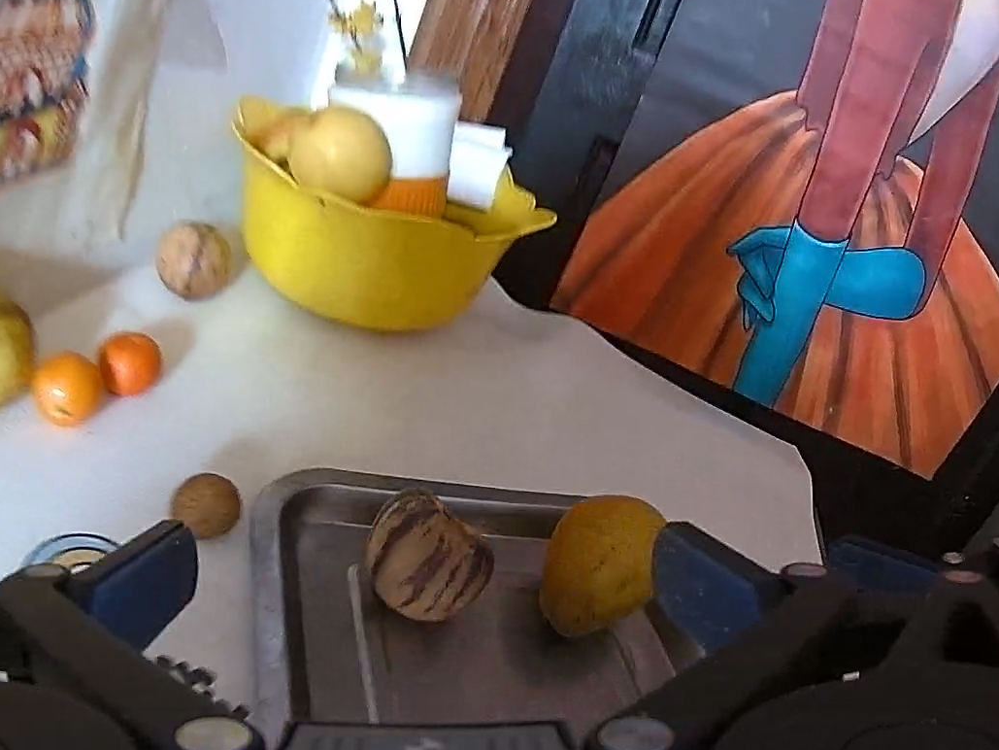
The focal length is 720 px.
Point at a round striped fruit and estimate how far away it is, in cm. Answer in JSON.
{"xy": [193, 260], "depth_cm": 41.0}
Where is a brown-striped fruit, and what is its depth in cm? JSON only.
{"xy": [429, 567], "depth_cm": 25.6}
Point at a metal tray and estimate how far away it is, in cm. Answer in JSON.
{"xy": [318, 662], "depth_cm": 24.5}
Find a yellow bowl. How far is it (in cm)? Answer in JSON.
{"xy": [378, 273], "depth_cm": 40.8}
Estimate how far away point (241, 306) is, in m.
0.434
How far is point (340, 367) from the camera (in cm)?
41.7
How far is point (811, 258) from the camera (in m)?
0.716
